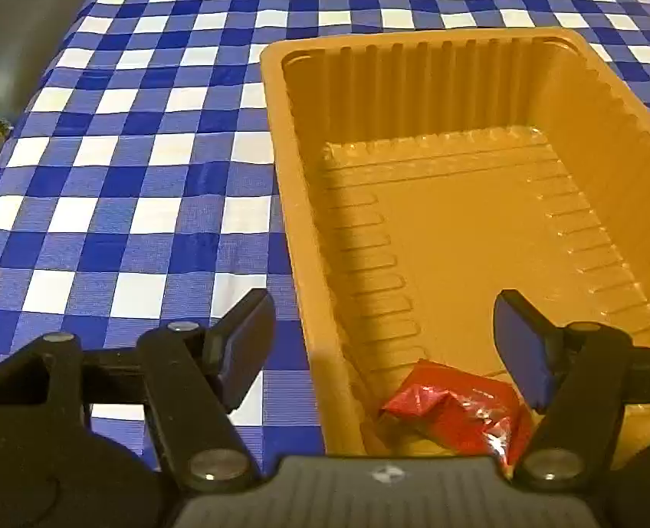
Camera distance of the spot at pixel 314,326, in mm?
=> About 209 mm.
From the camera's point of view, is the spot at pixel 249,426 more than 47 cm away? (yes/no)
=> no
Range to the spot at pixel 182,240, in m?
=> The depth is 0.314 m.
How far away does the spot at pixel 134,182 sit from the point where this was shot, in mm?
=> Its depth is about 342 mm.
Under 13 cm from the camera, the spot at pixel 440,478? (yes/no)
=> yes
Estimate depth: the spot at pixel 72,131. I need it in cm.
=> Depth: 37.2 cm.
